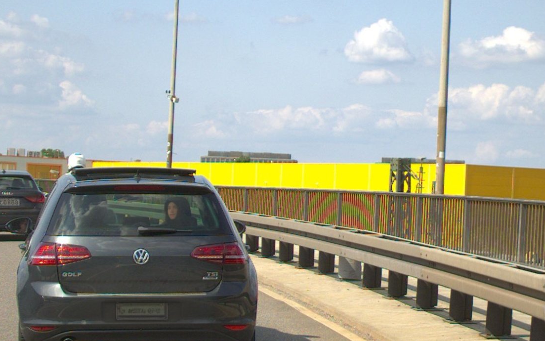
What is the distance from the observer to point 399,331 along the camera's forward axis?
14595 mm

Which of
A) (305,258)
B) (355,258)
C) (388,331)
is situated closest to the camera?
(388,331)

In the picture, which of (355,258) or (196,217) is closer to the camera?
(196,217)

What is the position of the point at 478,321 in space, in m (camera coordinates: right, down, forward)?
(1.85, 1.34, 15.16)

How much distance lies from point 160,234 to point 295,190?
25418 millimetres

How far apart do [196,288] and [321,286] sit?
7998 millimetres

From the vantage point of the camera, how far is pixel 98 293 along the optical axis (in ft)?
36.7

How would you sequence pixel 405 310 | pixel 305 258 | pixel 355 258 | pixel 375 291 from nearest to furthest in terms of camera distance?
pixel 405 310 → pixel 375 291 → pixel 355 258 → pixel 305 258

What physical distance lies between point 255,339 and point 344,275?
9.69 metres

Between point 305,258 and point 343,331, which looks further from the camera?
point 305,258

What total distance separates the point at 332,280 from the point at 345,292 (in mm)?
1785

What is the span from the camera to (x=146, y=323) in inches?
441

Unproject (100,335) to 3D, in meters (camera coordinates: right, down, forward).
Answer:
(-1.14, 1.08, 11.18)

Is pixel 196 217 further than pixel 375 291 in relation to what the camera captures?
No

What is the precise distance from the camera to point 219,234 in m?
11.3

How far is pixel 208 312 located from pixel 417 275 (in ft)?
22.5

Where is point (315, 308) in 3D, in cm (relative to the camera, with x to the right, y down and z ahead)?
(44, 142, 1754)

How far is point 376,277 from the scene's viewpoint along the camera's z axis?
67.3 feet

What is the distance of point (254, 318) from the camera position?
11.4 m

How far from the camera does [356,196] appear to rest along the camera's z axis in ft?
106

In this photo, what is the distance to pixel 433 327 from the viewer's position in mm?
14874

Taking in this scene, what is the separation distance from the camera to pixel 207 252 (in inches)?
444

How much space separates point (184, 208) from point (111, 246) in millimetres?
546
